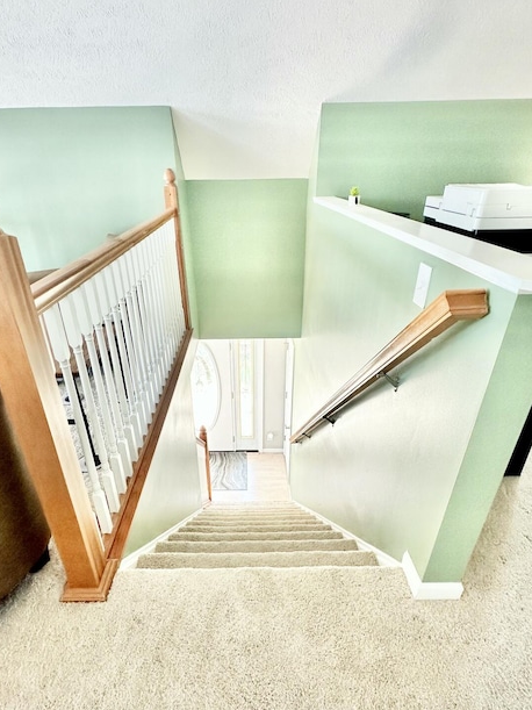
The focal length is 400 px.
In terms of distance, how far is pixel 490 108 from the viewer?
9.48ft

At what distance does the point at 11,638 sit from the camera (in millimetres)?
1059

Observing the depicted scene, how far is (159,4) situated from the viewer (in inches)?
80.4

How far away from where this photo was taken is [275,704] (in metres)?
0.97

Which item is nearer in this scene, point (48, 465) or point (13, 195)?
point (48, 465)

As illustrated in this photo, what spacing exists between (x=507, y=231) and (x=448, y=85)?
50.9 inches

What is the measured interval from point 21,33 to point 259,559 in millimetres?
2964

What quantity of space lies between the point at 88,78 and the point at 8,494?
8.63 feet

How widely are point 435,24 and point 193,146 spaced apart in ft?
5.84

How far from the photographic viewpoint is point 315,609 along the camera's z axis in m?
1.21

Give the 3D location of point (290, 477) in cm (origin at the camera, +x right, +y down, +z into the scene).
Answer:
(32, 168, 534)

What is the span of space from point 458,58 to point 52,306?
271 cm

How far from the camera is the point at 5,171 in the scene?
3.00 metres

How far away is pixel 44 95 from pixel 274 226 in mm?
2004

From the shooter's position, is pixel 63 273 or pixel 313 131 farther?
pixel 313 131

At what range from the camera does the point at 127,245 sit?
5.04 feet

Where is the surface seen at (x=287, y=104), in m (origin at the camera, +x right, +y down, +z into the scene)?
(0.13, -1.68, 2.77)

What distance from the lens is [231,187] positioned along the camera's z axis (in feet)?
11.9

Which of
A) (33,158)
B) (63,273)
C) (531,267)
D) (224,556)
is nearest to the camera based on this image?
(531,267)

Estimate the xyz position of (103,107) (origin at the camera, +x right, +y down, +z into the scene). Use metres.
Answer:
(-1.16, -1.75, 2.84)

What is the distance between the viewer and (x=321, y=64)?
8.09 ft

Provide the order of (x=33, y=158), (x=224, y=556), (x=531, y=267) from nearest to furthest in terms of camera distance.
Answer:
(x=531, y=267), (x=224, y=556), (x=33, y=158)

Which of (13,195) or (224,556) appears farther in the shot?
(13,195)
